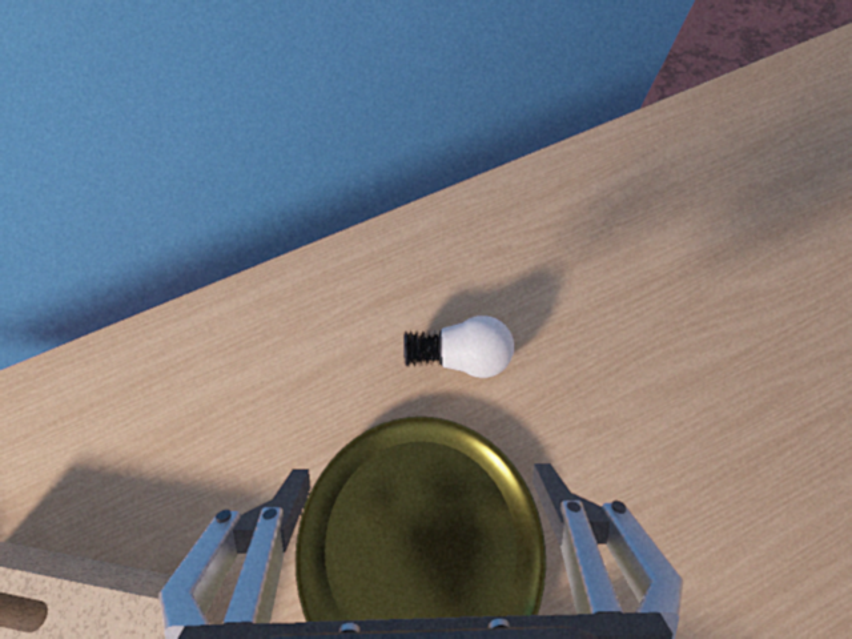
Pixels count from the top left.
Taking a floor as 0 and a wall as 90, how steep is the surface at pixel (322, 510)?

27°

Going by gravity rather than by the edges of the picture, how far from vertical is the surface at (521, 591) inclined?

63°

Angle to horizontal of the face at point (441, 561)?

0°

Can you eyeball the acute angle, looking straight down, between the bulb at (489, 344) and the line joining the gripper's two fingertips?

0°

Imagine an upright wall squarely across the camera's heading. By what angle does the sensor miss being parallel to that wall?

66°

